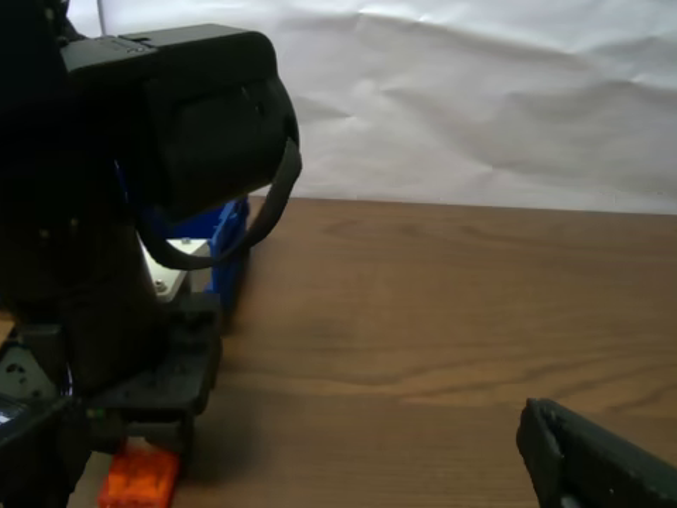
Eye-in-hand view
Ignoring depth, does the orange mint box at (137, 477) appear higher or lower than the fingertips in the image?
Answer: lower
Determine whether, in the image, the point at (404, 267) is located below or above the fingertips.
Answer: above
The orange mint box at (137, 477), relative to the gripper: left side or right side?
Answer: left
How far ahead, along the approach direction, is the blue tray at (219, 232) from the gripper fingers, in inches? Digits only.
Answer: 9.9
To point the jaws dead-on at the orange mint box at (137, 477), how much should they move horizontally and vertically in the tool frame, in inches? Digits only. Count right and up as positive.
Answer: [-3.7, -5.8]
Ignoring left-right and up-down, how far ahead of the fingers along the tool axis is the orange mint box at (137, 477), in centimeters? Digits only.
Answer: 8.6
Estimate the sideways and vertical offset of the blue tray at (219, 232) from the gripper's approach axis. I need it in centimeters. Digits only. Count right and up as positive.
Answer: [-7.5, -7.9]
